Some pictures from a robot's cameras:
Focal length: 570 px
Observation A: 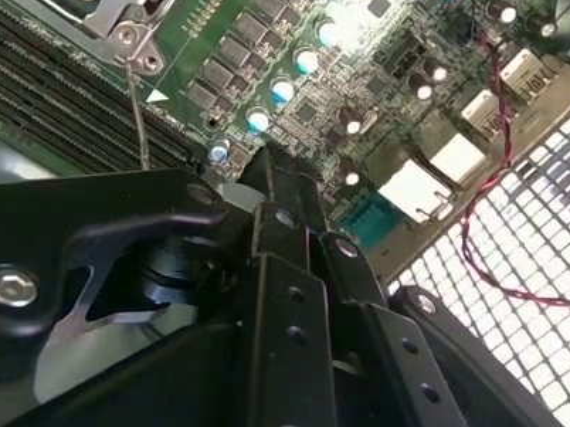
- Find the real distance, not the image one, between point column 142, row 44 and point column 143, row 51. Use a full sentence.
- The 3D distance between point column 142, row 44 and point column 143, row 51 comes to 0.004 meters.
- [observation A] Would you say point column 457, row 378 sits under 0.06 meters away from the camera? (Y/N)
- N
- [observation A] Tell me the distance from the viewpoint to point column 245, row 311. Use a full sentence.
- Point column 245, row 311 appears at a camera distance of 0.088 meters.
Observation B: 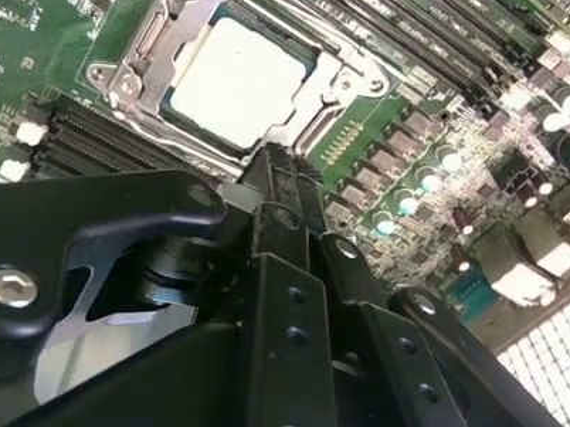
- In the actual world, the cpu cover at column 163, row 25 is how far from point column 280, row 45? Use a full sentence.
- The actual distance between the cpu cover at column 163, row 25 and point column 280, row 45 is close to 0.043 meters.
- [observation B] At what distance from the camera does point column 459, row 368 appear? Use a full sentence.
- From the look of it, point column 459, row 368 is 0.104 meters from the camera.
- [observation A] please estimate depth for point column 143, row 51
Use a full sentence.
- The camera depth at point column 143, row 51 is 0.203 meters.
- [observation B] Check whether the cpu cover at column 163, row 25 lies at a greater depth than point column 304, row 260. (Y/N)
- Y
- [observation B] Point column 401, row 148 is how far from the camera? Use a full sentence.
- Point column 401, row 148 appears at a camera distance of 0.235 meters.
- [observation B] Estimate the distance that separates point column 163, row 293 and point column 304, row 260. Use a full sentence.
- The estimated distance from point column 304, row 260 to point column 163, row 293 is 0.028 meters.
